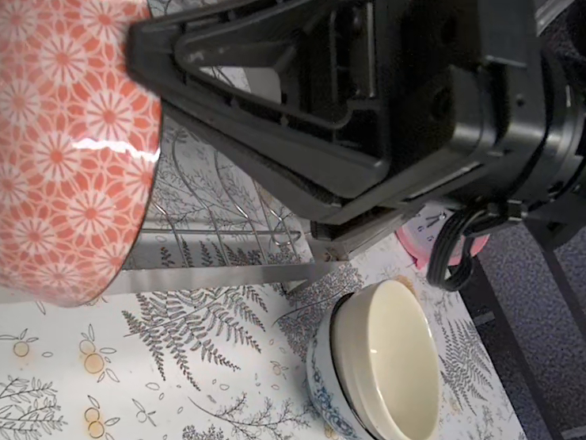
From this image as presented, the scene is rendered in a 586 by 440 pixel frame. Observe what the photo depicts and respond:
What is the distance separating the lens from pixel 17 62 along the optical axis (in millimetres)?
141

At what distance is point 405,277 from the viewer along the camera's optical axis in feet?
2.074

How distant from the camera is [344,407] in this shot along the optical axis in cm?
36.1

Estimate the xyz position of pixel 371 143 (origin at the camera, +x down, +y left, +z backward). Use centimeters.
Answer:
(-2.0, -2.2, -16.9)

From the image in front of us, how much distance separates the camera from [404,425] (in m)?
0.398

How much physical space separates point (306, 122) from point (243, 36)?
0.107 feet

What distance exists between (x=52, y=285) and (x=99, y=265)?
0.018m

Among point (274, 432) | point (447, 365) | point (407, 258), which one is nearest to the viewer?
point (274, 432)

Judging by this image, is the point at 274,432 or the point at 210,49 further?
the point at 274,432

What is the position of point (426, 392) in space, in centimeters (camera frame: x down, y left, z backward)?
(12.8, -10.3, -42.3)

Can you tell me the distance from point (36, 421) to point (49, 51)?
0.619 feet

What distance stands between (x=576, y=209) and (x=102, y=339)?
9.62 inches

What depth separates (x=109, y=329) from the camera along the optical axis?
31.2 centimetres

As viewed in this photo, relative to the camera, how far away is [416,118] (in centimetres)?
16.2

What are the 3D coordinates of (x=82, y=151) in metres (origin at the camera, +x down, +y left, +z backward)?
(-0.018, 0.059, -0.147)

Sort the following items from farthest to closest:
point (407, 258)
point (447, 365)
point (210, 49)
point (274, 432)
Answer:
point (407, 258), point (447, 365), point (274, 432), point (210, 49)

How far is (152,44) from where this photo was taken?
15.7cm

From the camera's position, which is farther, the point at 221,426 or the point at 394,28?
the point at 221,426

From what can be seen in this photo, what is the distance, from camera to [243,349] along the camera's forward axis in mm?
389

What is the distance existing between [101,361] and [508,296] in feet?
2.040

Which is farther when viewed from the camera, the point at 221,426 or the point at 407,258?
the point at 407,258

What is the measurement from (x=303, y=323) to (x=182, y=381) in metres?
0.148

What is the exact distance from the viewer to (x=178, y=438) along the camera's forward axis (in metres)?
0.310
